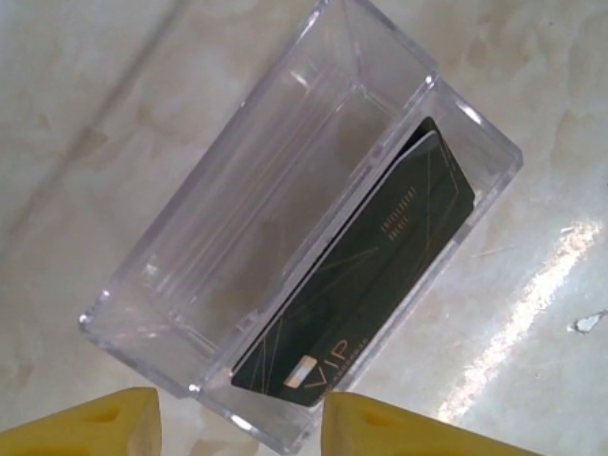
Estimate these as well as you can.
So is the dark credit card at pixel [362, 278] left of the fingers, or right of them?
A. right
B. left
A
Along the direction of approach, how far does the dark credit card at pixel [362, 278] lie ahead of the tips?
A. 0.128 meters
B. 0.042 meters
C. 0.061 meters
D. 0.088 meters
C
